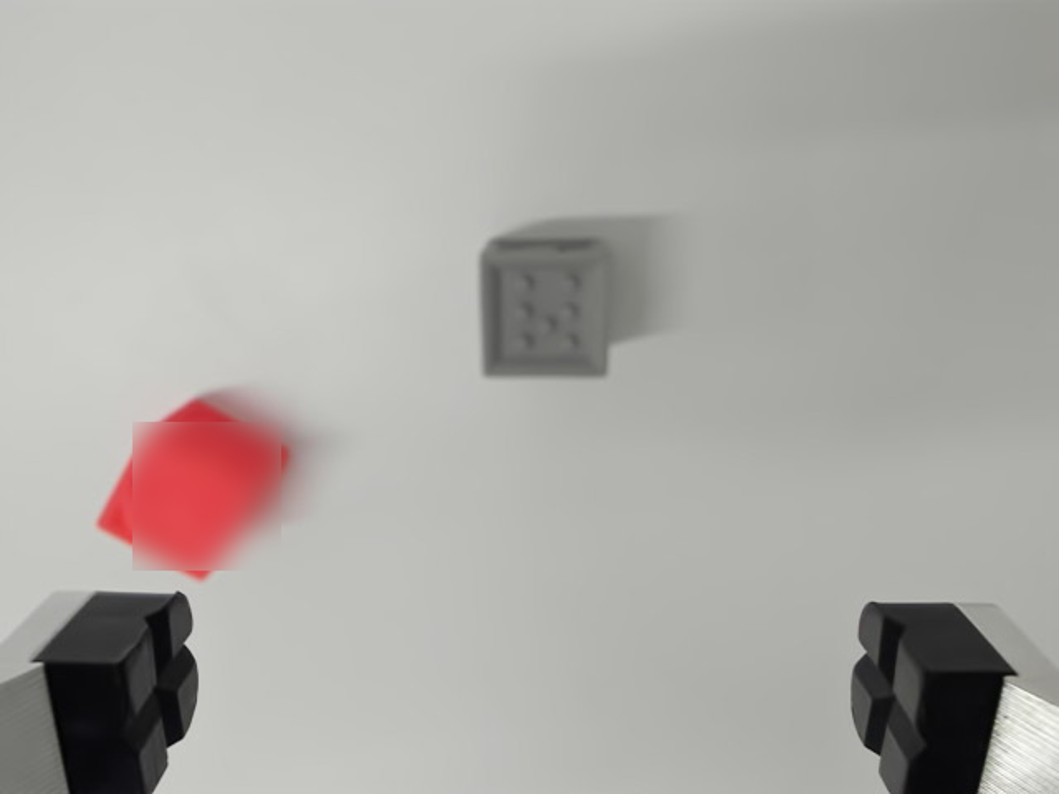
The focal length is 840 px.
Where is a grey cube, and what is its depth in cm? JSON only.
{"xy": [541, 285], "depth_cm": 35.6}
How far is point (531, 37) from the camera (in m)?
0.375
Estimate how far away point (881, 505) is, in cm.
43.7
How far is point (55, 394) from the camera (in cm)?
42.6
